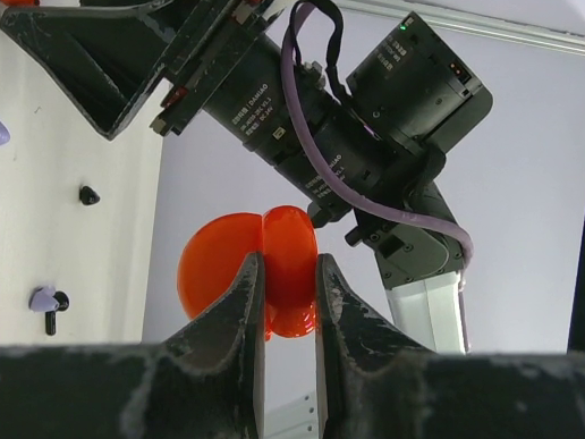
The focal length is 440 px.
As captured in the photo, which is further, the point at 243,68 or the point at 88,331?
the point at 88,331

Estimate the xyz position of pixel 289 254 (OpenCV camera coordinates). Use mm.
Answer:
(-1, 11, 146)

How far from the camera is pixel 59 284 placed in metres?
0.347

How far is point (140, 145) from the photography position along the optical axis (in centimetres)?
58.8

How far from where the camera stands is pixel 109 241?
48.3 centimetres

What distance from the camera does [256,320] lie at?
0.093 meters

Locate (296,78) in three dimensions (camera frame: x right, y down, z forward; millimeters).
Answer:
(2, -78, 242)

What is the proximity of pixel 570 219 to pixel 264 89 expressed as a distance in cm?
98.1

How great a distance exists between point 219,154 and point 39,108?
57.5 centimetres

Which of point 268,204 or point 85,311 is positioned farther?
point 268,204

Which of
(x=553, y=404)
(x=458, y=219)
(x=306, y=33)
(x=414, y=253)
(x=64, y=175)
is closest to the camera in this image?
(x=553, y=404)

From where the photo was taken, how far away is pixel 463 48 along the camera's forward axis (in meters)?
0.907

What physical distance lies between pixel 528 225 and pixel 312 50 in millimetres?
600

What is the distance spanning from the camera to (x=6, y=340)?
10.54 inches

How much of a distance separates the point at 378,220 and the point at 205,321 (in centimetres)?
19.6

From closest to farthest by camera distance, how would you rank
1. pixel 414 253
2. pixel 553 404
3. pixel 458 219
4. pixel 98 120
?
pixel 553 404, pixel 98 120, pixel 414 253, pixel 458 219

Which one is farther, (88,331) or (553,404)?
(88,331)

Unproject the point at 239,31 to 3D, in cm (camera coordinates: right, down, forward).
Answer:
(-2.5, -8.9, 20.6)

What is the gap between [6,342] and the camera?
26.8 cm

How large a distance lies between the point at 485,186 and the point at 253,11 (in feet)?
2.799

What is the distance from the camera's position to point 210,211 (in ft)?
2.784

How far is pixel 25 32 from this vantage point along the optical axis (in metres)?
0.213

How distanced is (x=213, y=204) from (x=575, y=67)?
0.847 metres
